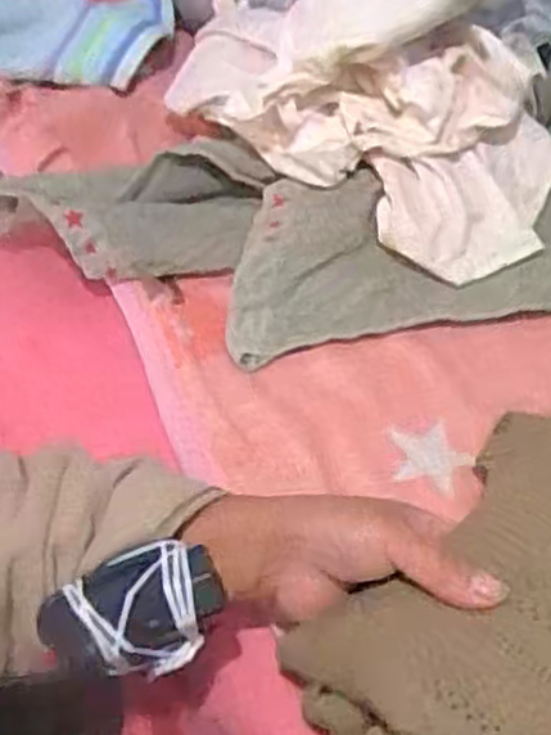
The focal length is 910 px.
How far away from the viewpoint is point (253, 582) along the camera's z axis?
0.410 meters

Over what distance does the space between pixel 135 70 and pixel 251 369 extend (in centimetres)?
43.8

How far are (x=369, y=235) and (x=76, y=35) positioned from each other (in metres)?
0.386

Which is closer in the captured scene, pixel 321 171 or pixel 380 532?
pixel 380 532

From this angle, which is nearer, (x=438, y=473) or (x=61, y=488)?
(x=61, y=488)

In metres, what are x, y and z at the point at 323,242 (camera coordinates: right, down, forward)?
(0.036, -0.090, 0.682)

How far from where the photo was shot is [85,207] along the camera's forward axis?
688 millimetres

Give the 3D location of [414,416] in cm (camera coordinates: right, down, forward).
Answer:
(8.9, 3.2, 57.7)

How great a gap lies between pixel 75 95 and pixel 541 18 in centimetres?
41.9

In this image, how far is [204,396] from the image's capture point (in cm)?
59.2

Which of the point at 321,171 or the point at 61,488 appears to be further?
the point at 321,171

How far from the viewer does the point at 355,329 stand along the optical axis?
0.625m

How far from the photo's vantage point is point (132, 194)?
2.294 feet

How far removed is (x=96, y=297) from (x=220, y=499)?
292 mm

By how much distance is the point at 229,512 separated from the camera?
0.411 meters

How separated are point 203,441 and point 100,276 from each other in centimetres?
16.4

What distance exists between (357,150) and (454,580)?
0.397m

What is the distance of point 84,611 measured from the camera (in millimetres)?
363

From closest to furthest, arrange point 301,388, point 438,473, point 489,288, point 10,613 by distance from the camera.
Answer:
point 10,613 → point 438,473 → point 301,388 → point 489,288

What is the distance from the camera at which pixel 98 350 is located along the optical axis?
648 mm

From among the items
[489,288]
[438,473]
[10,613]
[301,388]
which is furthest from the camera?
[489,288]

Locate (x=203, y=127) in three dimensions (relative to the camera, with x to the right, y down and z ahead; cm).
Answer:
(-6.1, -20.5, 82.4)

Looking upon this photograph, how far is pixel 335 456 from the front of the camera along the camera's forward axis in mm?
551
